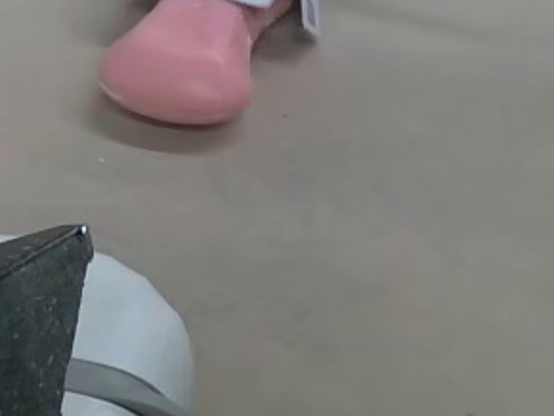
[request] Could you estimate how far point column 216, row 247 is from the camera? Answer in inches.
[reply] 8.2
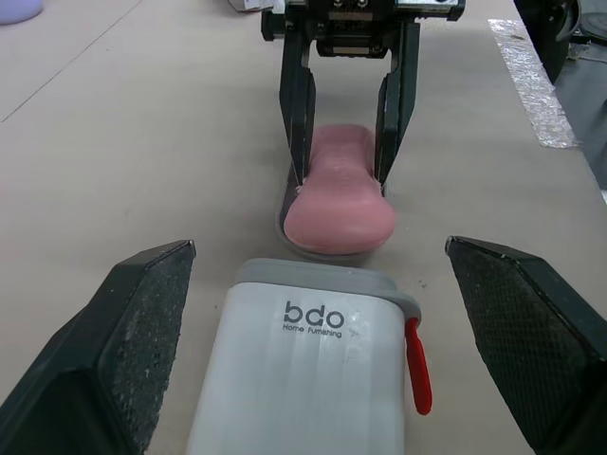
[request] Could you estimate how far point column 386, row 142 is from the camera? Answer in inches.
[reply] 6.4
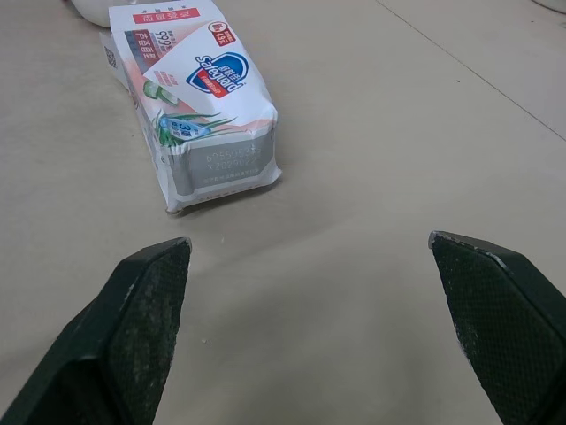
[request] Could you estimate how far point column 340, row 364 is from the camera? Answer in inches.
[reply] 4.5
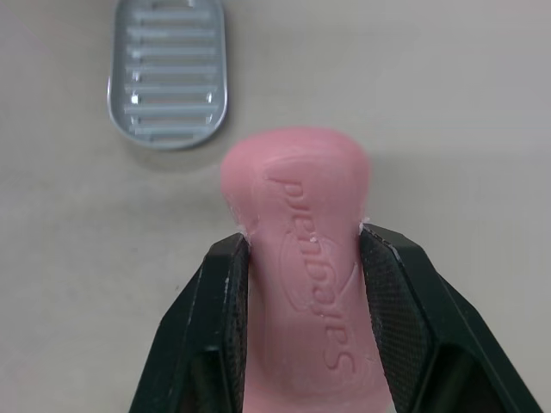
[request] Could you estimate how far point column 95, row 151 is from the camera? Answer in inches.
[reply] 6.1
